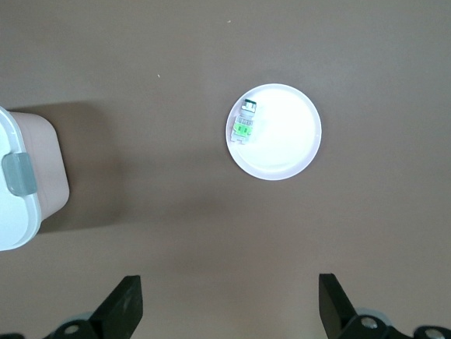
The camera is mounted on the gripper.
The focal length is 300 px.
### Tell me the up/down offset of the box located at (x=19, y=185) relative to the end effector's line of sight in the wrist image. Use a full sentence.
To bring the jaws onto the box vertically in the wrist view, the gripper should travel 0.4 centimetres up.

### What's the depth to the box? Use a full sentence.
Seen from the camera, the box lies at a depth of 45.3 centimetres.

